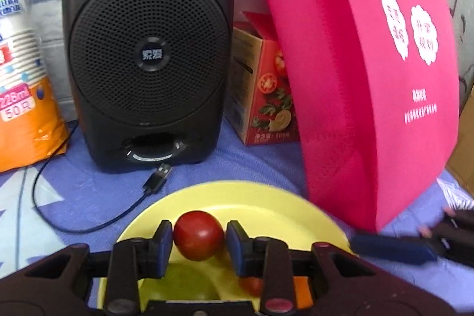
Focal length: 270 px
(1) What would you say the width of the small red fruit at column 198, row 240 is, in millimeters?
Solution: 28 millimeters
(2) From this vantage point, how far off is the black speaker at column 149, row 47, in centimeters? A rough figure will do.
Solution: 17 centimeters
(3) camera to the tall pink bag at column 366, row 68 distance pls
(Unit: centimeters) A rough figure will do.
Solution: 14 centimeters
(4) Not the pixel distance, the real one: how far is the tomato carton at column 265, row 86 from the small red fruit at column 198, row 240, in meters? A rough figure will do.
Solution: 0.16 meters
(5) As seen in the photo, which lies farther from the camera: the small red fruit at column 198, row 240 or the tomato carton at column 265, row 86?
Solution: the tomato carton
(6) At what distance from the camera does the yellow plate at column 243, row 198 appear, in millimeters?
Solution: 211 millimeters
